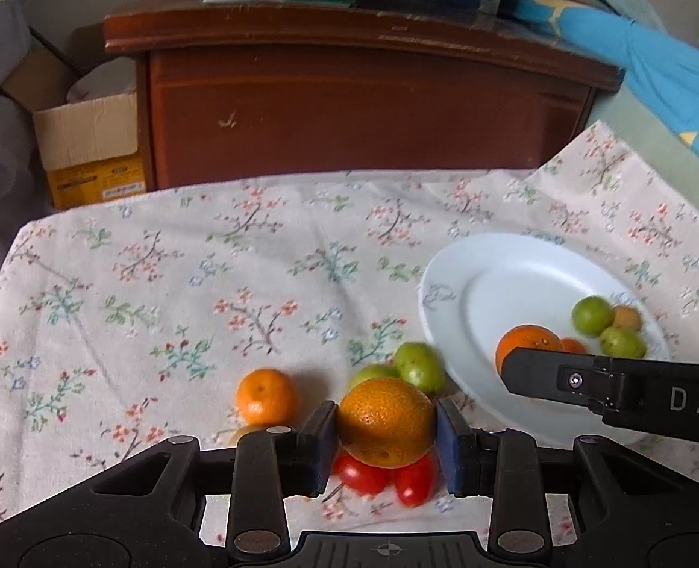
The 3D distance between the surface at column 420, row 17 and the surface at column 372, row 138 comes to twelve centimetres.
How much farther the cloth at column 179, row 278 is than the mandarin at column 267, row 396 from the camera: nine centimetres.
The surface at column 469, row 261 is at a depth of thirty-four centimetres.
Of the surface at column 672, row 415 and the surface at column 420, row 17, the shallower in depth is the surface at column 672, row 415.
From where the picture was taken, the surface at column 616, row 506 is about six centimetres away.
Along the camera's viewing axis, the surface at column 680, row 489 is six centimetres out.
